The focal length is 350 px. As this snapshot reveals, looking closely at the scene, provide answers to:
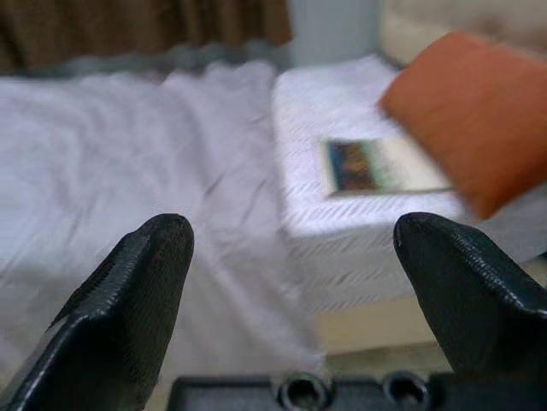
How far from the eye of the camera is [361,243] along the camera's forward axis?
587mm

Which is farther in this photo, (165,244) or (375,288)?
(375,288)

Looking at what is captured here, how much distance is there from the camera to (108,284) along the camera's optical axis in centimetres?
6.3

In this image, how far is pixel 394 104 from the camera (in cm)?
83.0

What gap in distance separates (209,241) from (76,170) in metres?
0.404

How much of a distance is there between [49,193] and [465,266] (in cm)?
76.3

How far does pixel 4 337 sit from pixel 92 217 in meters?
0.241

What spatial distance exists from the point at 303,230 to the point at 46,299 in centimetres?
42.8

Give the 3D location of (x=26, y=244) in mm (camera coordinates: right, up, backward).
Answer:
(-403, -71, -561)

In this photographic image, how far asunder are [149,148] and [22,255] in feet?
1.128

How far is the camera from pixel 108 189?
0.658 meters

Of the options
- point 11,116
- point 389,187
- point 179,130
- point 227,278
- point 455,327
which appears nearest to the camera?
point 455,327

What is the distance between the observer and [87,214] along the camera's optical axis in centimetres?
60.0

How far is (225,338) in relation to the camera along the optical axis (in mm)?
551

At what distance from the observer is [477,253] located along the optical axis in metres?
0.070

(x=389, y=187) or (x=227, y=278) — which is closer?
(x=227, y=278)

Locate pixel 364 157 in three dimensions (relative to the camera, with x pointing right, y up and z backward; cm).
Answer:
(18.7, 9.0, -71.3)

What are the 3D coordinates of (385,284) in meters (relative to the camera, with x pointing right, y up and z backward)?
(0.204, -0.154, -0.633)

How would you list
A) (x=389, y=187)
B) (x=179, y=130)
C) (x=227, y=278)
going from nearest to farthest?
1. (x=227, y=278)
2. (x=389, y=187)
3. (x=179, y=130)

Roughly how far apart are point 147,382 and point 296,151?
710 mm

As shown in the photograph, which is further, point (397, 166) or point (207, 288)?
point (397, 166)

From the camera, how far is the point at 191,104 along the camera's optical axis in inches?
39.20

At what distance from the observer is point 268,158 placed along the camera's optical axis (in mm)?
705
